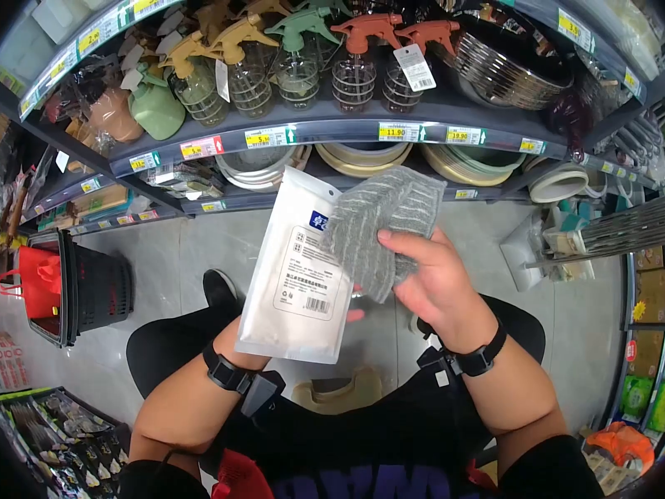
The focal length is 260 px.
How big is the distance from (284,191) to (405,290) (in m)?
0.174

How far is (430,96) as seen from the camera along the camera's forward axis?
0.395 metres

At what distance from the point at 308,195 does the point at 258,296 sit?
0.129 metres

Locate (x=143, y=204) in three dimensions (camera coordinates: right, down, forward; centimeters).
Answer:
(-65.8, -14.9, 69.8)

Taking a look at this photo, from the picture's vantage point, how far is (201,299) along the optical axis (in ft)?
2.807

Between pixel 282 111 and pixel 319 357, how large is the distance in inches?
16.36

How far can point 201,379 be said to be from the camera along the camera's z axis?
0.831ft

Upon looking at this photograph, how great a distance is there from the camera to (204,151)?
0.431 metres

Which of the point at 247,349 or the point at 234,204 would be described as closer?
the point at 247,349

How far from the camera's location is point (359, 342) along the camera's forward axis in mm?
864

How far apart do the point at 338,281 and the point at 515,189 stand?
885mm

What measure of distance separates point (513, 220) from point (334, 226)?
102.1cm

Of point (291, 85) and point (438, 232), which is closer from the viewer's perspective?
point (438, 232)

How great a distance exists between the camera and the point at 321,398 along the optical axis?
0.675m

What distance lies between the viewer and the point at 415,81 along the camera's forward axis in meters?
0.303

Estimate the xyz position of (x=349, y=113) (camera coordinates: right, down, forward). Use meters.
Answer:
(0.030, -0.248, 0.417)

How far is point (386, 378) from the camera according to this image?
2.799 ft

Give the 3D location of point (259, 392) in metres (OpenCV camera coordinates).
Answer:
(-0.084, 0.165, 0.253)

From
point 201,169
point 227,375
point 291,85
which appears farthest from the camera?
point 201,169

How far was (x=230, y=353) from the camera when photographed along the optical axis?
265 millimetres

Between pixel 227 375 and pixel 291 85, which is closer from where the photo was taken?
pixel 227 375

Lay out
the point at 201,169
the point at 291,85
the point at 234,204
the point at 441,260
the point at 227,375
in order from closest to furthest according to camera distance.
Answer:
the point at 441,260 → the point at 227,375 → the point at 291,85 → the point at 201,169 → the point at 234,204

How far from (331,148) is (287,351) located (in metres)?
0.507
